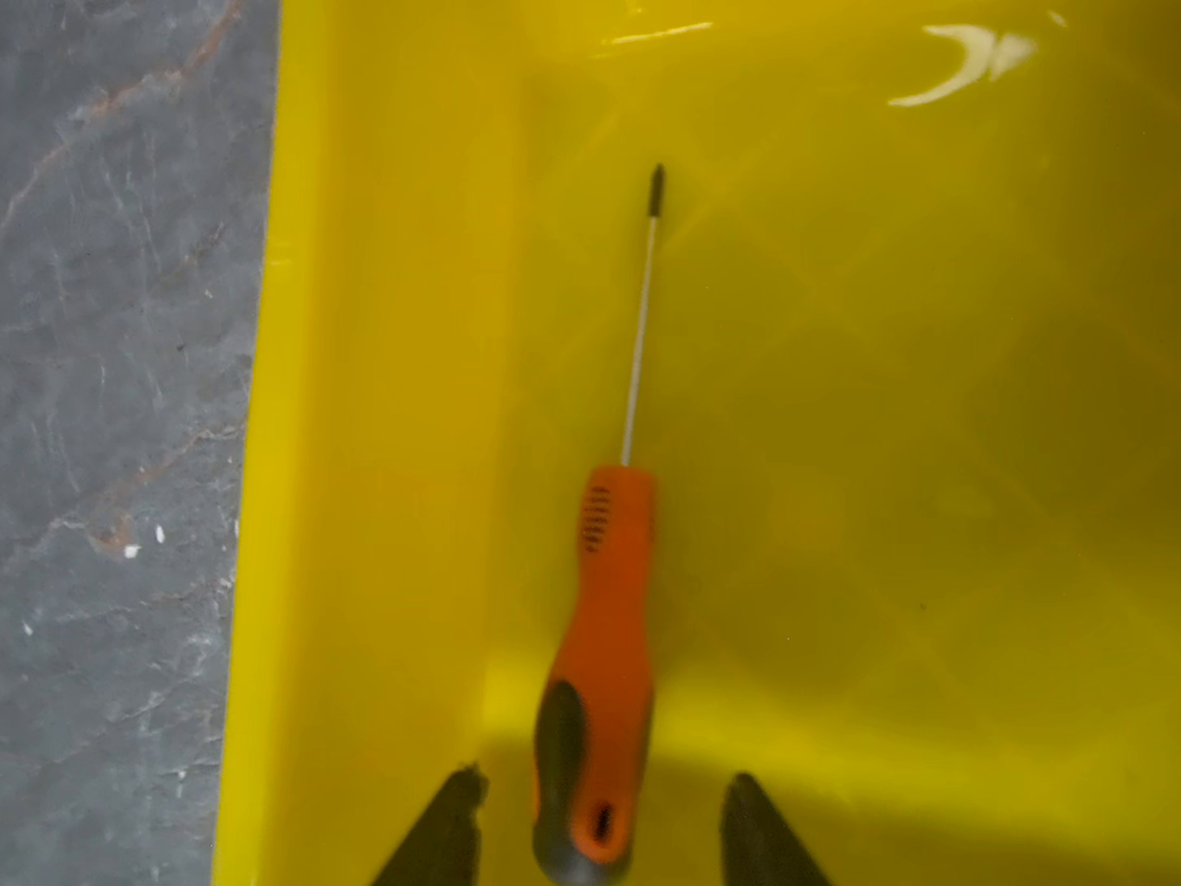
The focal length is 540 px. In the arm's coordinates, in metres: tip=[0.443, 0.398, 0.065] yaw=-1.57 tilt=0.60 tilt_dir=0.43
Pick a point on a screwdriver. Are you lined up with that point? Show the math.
Screwdriver: at (595, 705)
Where the gripper would land, going straight down: (607, 782)
Gap right in the image ≈ -0.003 m
Gap up in the image ≈ 0.011 m
Image right, in the arm's axes = (cos(yaw), sin(yaw)) = (cos(-1.57), sin(-1.57)) = (0.001, -1.000)
Image up, in the arm's axes = (-sin(yaw), cos(yaw)) = (1.000, 0.001)
Move = gap right × image right + gap up × image up = -0.003 × (0.001, -1.000) + 0.011 × (1.000, 0.001) = (0.011, 0.003) m
New position = tip + move = (0.443, 0.398) + (0.011, 0.003) = (0.454, 0.401) m
Distance to move = √(0.011² + 0.003²) = 0.011 m
Lined up (within 0.02 m)? 0.011 < 0.02, so yes
